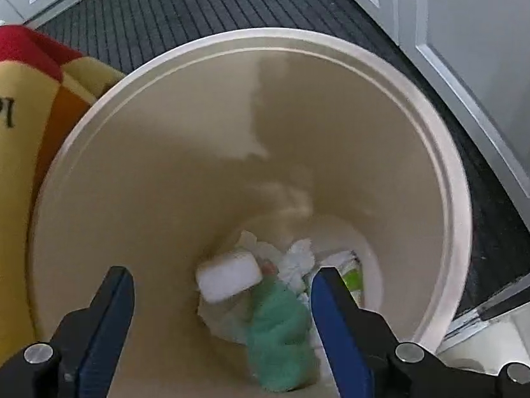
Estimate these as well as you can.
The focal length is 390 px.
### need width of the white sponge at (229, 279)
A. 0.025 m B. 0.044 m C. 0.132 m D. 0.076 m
B

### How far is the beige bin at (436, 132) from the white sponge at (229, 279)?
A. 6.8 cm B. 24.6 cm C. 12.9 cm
B

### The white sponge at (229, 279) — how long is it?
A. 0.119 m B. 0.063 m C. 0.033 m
B

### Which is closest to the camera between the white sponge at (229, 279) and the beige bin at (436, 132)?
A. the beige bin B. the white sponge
A

